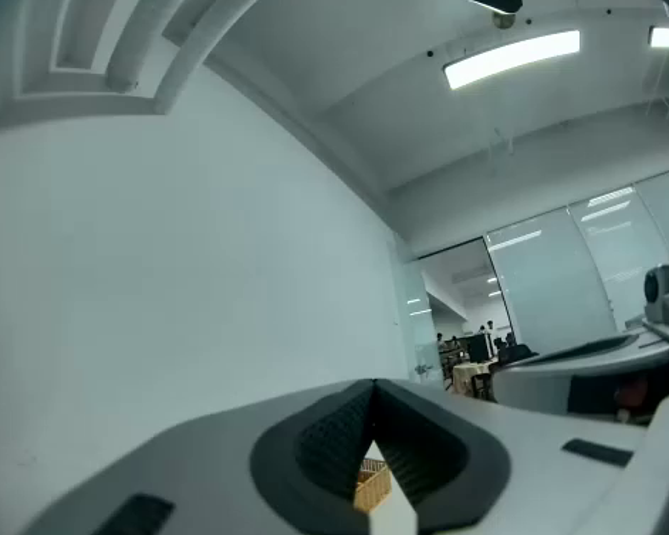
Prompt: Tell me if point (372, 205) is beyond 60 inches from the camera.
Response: Yes.

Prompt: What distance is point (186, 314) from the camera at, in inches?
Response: 22.2 inches.

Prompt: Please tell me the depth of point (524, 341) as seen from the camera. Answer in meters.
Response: 1.408 meters.

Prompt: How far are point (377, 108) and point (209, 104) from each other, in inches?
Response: 60.7 inches.

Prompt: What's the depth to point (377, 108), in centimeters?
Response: 173.7 centimeters.

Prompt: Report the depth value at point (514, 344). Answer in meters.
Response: 1.455 meters.

